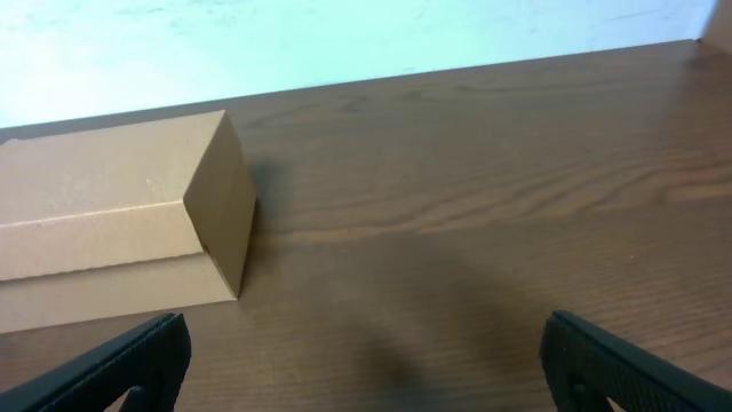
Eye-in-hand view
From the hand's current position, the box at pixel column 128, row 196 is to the left.
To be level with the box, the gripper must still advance 14.2cm.
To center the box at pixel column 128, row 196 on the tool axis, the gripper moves 15.0cm left and 2.1cm down.
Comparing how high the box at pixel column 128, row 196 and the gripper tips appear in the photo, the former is higher.
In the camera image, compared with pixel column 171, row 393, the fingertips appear higher.
